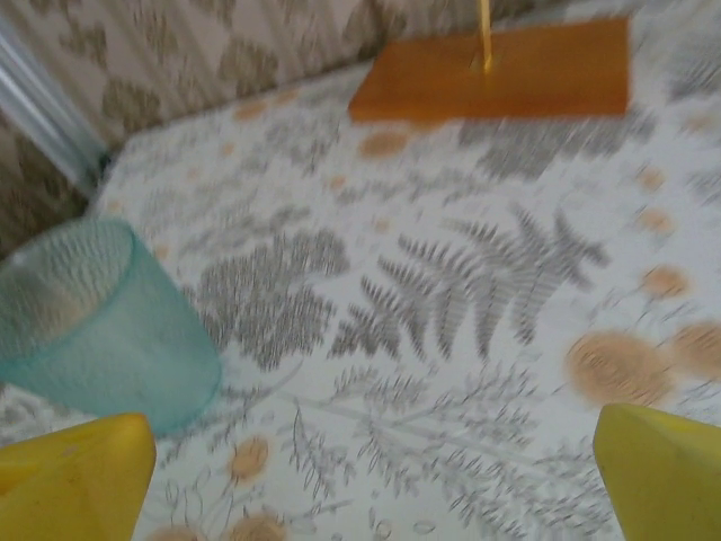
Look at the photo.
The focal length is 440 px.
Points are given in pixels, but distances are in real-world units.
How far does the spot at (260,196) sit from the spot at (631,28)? approx 35 cm
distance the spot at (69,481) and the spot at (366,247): Close to 23 cm.
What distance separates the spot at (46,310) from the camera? The camera is 19 cm from the spot at (46,310).
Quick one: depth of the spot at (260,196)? Roughly 35 cm.
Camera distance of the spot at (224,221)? 34 cm from the camera.
